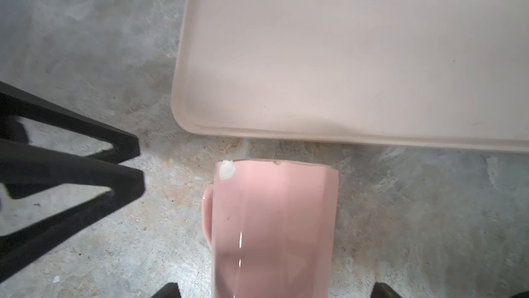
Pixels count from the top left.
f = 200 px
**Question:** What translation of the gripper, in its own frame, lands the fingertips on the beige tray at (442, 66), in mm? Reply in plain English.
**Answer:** The TCP reaches the beige tray at (442, 66) after a tool-frame translation of 146 millimetres right, 90 millimetres up and 138 millimetres forward.

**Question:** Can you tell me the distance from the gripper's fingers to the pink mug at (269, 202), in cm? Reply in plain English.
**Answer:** The gap from the gripper tips to the pink mug at (269, 202) is around 4.0 centimetres.

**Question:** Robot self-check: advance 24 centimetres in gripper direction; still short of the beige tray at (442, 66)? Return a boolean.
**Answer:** false

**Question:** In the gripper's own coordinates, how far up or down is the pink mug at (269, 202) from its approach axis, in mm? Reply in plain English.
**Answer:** The up/down offset of the pink mug at (269, 202) from the tool axis, in the end effector's frame, is 28 millimetres up.

